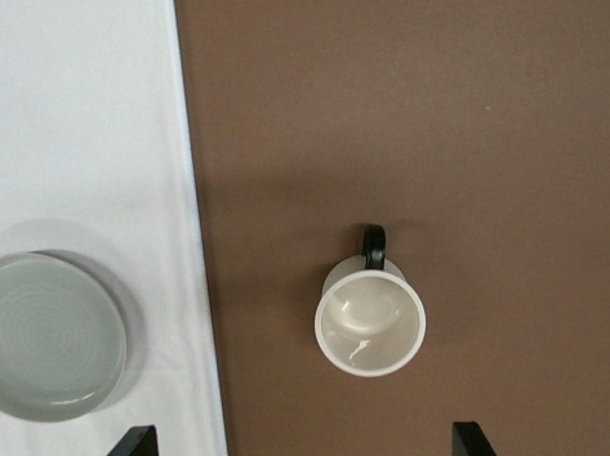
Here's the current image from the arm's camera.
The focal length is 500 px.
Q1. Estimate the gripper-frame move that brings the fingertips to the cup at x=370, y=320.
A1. Right 4.7 centimetres / down 5.2 centimetres / forward 34.4 centimetres.

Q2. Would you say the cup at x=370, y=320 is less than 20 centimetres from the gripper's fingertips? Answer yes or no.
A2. No.

